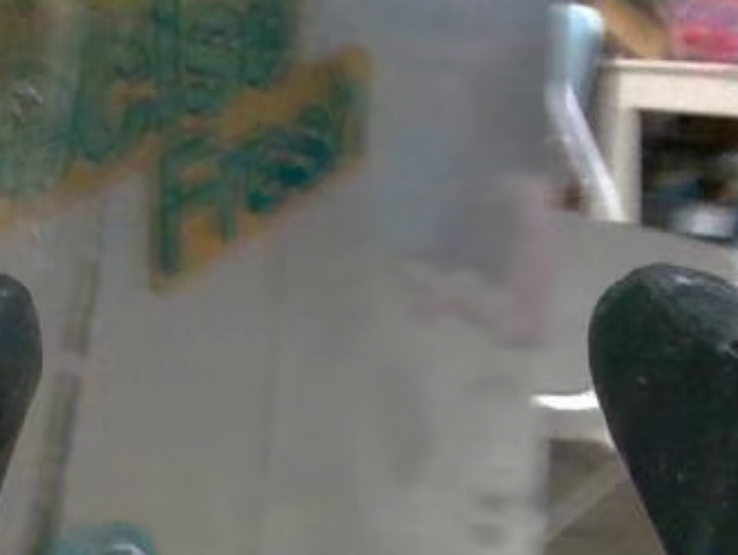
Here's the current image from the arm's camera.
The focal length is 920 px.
Measured from the camera, is the surface at (381,113) farther than the surface at (707,412)? Return a boolean.
Answer:
True
How far does the camera sit from the surface at (294,191)? Reply in plain English.
Answer:
Estimated at 27.1 centimetres.
What distance is there between the surface at (278,247) and the surface at (707,412)? Reply in plain English.
Answer:
Estimated: 19.4 centimetres.
